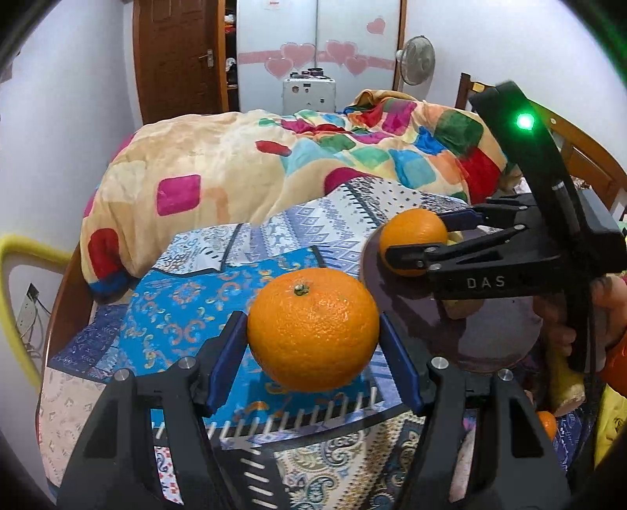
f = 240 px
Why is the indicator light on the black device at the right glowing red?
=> The light is green, not red.
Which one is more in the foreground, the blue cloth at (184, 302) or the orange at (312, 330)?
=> The orange
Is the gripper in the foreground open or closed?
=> The gripper is open, with its jaws spread around the fruit.
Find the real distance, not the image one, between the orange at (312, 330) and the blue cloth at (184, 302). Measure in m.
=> About 0.149 m
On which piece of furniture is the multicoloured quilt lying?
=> Bed
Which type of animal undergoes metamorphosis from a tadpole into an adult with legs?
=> A frog or toad.
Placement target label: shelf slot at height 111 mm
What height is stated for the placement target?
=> The stated height of the placement target is 111 mm.
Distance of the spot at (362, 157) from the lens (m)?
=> About 0.509 m
